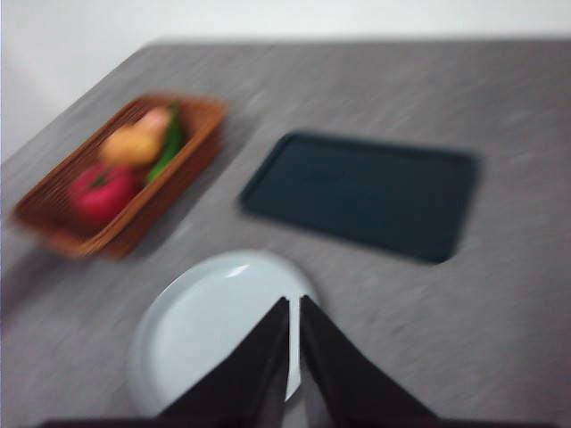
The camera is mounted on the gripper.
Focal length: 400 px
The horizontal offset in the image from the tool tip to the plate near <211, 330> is 8.3 cm left.
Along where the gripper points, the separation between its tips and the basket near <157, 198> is 38.2 cm.
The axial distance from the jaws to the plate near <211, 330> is 23.4 cm.
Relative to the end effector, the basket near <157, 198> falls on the left.
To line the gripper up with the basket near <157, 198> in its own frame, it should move 17.3 cm left and 9.7 cm down.
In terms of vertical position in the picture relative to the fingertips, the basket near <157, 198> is further up.
